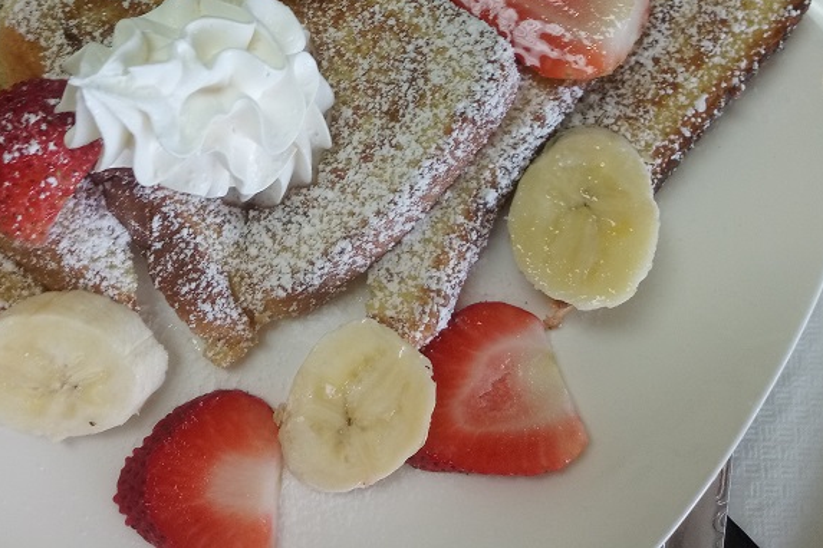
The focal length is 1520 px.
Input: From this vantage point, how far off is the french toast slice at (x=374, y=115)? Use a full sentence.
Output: The image puts the french toast slice at (x=374, y=115) at a depth of 11.7 inches.
